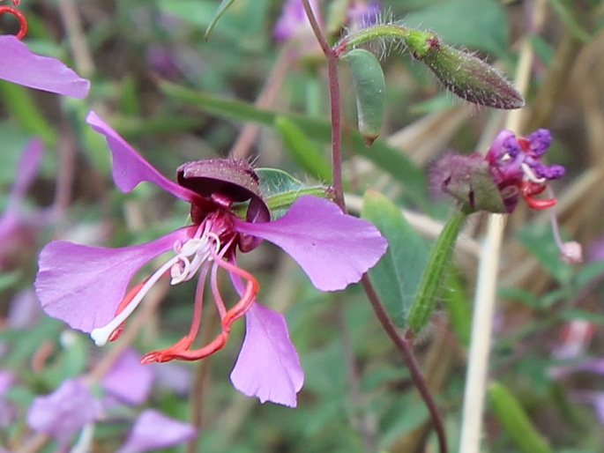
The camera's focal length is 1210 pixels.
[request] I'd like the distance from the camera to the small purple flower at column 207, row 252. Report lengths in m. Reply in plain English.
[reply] Seen from the camera, the small purple flower at column 207, row 252 lies at a depth of 0.096m.
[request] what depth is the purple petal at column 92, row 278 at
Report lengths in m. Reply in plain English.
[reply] The purple petal at column 92, row 278 appears at a camera distance of 0.094m.
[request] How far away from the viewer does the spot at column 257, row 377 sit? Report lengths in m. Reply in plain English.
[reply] Looking through the camera, the spot at column 257, row 377 is about 0.090m away.
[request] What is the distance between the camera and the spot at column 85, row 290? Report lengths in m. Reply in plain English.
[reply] From the viewpoint of this photo, the spot at column 85, row 290 is 0.093m away.
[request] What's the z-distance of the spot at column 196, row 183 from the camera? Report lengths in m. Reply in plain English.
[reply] The estimated depth of the spot at column 196, row 183 from the camera is 0.095m.
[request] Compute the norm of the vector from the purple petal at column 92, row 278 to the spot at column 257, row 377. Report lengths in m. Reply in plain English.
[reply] The purple petal at column 92, row 278 and the spot at column 257, row 377 are 0.015m apart.
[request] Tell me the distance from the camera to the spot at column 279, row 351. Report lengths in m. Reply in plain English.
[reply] From the viewpoint of this photo, the spot at column 279, row 351 is 0.091m away.
